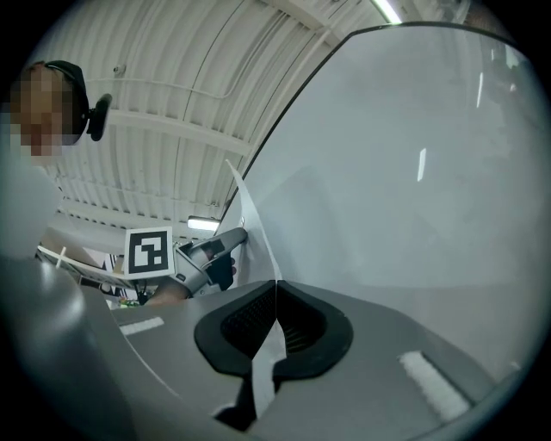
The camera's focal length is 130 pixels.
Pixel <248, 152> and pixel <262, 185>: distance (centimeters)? 123.2 centimeters
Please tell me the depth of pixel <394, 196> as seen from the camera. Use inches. 3.1 inches
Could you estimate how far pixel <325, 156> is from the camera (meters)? 0.142 meters
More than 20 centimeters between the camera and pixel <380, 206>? no
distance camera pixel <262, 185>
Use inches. 10.2 inches
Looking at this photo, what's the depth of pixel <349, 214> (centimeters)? 10.7 centimeters
